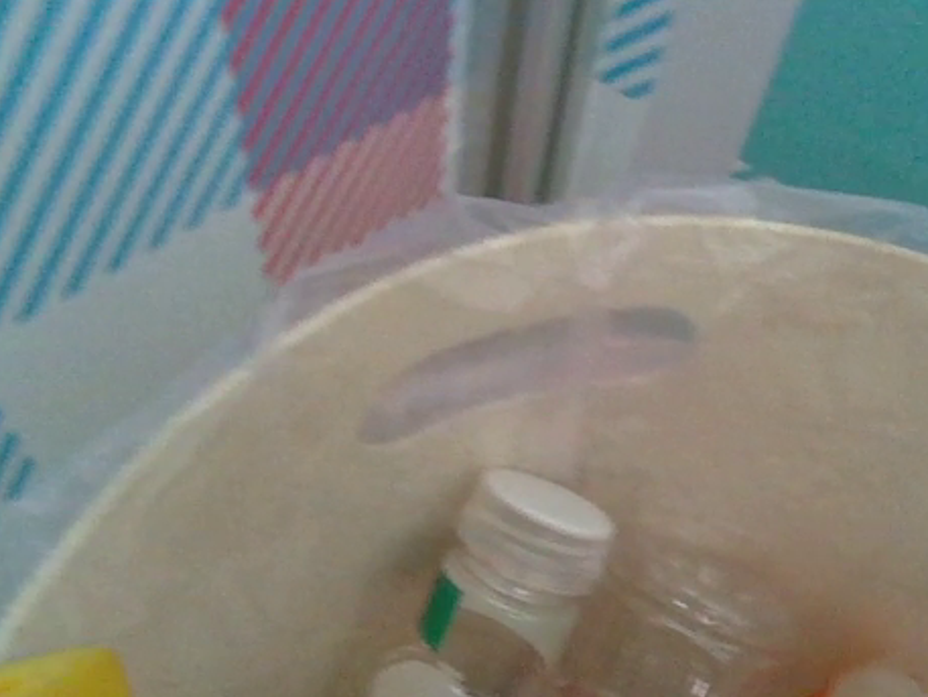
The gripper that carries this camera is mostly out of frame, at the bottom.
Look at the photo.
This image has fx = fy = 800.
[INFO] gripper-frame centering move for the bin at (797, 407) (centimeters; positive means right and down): (+7.3, +2.7)
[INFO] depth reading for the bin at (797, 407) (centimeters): 21.4
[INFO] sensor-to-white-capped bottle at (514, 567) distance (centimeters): 21.1
